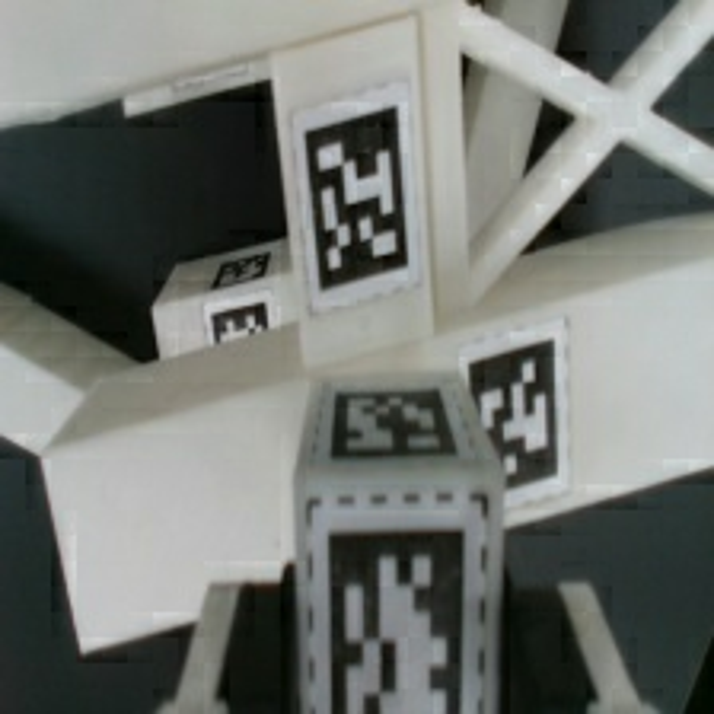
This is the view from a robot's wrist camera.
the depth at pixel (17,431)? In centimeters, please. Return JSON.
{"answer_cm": 19.0}

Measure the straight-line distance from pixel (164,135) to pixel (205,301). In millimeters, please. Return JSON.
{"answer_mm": 48}

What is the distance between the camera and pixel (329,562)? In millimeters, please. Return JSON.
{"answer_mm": 73}

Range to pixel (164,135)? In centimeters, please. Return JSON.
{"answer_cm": 20.2}

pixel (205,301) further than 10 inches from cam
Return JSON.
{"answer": false}

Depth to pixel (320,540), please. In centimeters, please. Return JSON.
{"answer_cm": 7.2}

